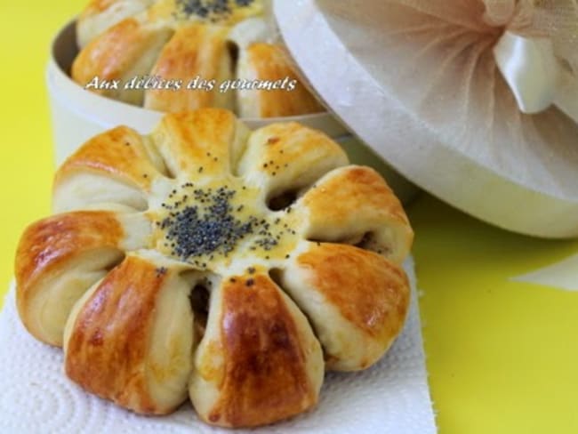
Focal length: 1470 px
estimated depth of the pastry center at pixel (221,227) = 46.5 centimeters.
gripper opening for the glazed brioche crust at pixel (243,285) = 11.8 centimeters.
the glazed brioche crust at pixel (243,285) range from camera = 44.2 centimeters.
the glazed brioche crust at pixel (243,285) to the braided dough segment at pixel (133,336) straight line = 3.6 centimeters.
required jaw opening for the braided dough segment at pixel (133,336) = 3.8 centimeters.
